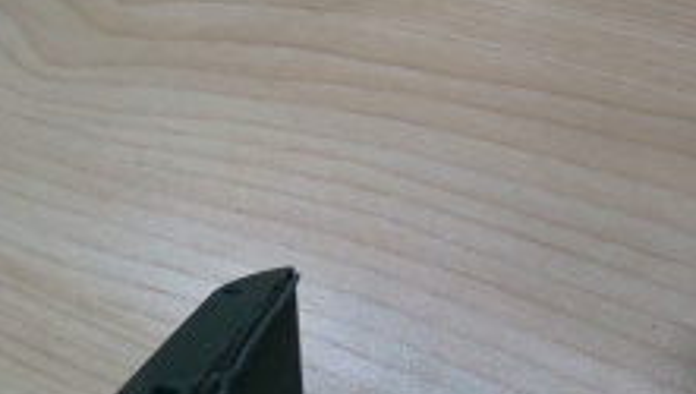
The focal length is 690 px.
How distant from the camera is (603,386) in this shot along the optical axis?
10.2cm

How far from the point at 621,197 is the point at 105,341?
99 millimetres

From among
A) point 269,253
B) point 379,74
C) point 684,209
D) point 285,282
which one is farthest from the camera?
point 379,74

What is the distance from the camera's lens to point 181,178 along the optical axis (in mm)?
153

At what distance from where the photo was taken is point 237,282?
0.308ft

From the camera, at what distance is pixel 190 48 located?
0.582ft

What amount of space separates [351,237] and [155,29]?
0.086m

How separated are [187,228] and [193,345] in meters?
0.070

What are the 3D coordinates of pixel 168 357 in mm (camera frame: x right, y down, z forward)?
(-18, 17, 74)

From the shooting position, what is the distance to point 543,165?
13.0 cm

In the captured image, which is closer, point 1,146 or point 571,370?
point 571,370

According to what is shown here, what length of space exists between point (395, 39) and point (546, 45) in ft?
0.114

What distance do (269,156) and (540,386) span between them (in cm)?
7.6

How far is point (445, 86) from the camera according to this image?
148 mm

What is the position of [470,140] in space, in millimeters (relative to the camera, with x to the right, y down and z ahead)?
(25, -11, 138)

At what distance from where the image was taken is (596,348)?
10.6cm

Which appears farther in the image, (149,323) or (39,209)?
(39,209)

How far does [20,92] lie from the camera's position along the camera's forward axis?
0.605ft

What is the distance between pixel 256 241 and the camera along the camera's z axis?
13.8cm

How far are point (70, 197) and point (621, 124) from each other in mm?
117

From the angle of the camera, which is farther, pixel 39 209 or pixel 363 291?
pixel 39 209

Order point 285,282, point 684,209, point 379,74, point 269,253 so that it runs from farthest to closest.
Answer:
point 379,74 → point 269,253 → point 684,209 → point 285,282

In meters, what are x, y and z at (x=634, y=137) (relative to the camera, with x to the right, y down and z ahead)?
(0.055, -0.012, 0.127)
